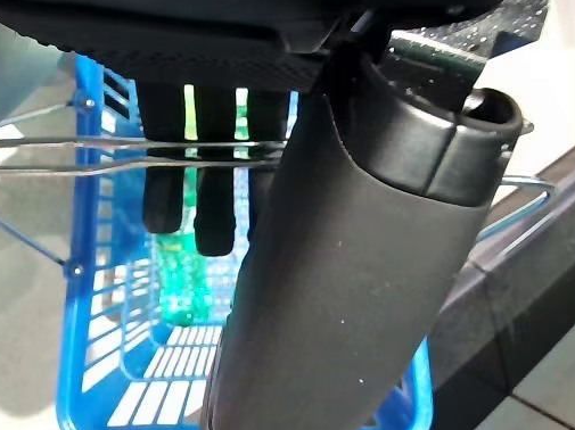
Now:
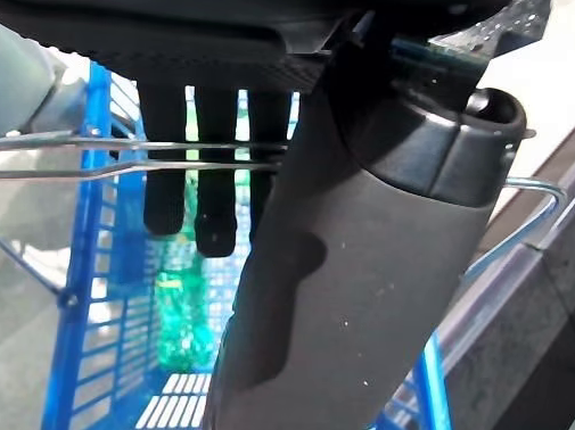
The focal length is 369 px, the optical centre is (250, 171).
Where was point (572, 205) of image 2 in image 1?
[524, 236]
